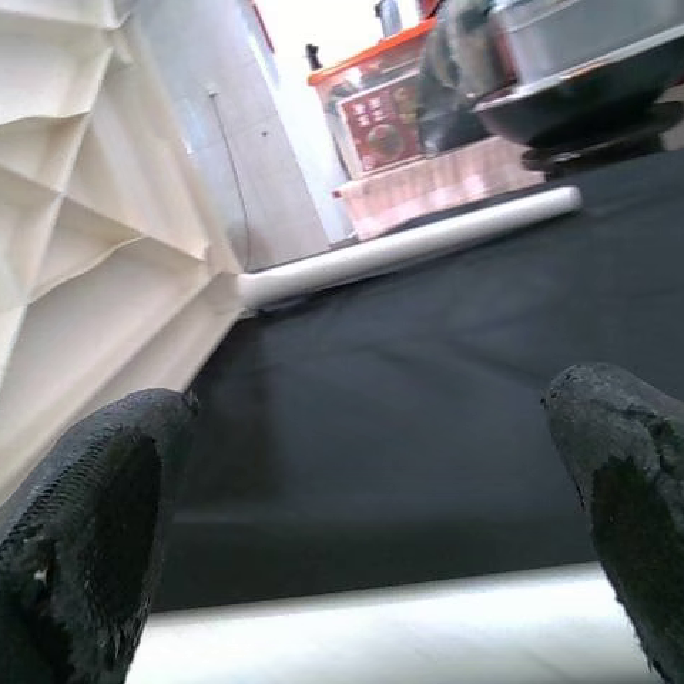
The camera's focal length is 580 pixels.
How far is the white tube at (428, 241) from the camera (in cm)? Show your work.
Real size ≈ 36.6 cm
Edges: (239, 294), (580, 200)
Apparent size = √((580 − 239)² + (294 − 200)²) = 354 px
Depth = focal length × real size / apparent size = 580 × 36.6 / 354 = 60.0 cm
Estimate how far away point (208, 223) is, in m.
0.600
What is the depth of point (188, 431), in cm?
9.9
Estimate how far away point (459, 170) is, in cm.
133.7
